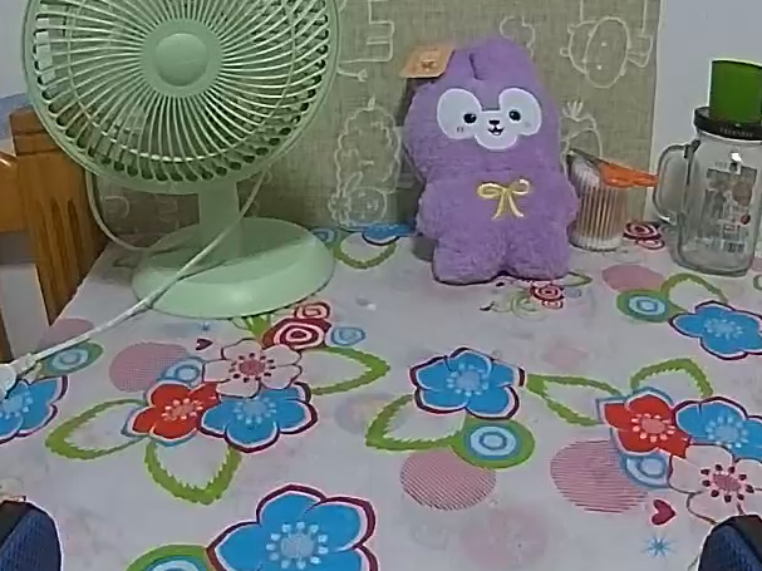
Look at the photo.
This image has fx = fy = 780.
* **the purple plush toy grasp width (inches):** 4.7
